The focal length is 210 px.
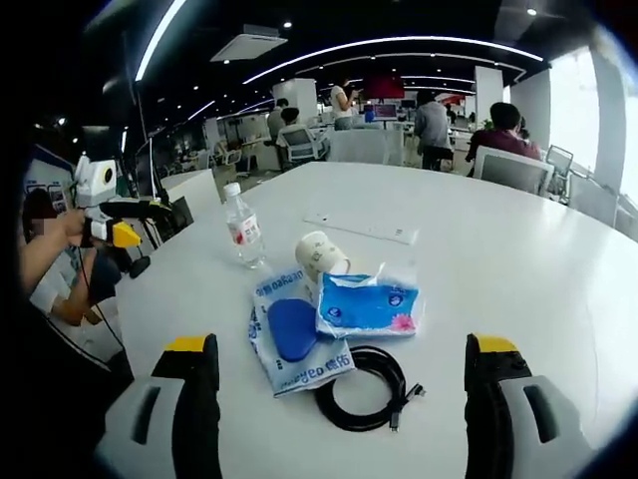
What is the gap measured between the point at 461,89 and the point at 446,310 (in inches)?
251.55

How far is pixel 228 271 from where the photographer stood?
450 mm

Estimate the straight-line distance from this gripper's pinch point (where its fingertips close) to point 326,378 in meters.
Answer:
0.141

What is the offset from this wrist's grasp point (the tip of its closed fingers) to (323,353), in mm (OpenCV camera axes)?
(-26, 94, 126)

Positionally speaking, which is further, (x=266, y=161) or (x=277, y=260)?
(x=266, y=161)

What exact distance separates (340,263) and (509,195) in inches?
33.60

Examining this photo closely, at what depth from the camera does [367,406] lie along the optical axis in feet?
0.664

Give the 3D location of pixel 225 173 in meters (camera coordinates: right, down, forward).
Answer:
(-2.698, -1.712, 4.554)

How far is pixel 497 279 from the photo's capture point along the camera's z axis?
333 millimetres

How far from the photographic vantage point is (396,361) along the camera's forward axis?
0.781 feet

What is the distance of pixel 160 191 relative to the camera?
2.378 ft

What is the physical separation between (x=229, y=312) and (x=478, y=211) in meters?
0.738

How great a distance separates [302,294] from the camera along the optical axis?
1.149 feet

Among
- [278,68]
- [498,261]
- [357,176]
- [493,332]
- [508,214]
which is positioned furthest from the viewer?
[278,68]

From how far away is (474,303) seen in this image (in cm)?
30.4

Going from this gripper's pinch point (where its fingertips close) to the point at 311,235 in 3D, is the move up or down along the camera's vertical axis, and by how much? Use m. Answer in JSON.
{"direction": "up", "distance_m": 0.068}

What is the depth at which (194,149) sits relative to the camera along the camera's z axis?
4.975 meters

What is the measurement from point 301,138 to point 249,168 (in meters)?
2.207

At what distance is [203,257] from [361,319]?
1.532ft

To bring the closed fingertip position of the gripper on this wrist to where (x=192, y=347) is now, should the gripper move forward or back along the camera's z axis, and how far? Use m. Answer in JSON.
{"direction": "back", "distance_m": 0.051}

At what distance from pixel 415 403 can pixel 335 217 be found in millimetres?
503

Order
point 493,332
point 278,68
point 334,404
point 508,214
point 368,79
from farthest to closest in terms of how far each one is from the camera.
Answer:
1. point 278,68
2. point 368,79
3. point 508,214
4. point 493,332
5. point 334,404

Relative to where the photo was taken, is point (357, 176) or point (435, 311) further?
point (357, 176)

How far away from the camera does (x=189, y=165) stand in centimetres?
433.3

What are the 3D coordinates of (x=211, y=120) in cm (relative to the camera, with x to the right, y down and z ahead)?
(-379.0, -376.8, 491.2)

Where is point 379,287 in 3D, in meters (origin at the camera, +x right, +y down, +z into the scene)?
(0.063, 0.064, 0.283)

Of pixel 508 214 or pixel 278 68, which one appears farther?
pixel 278 68
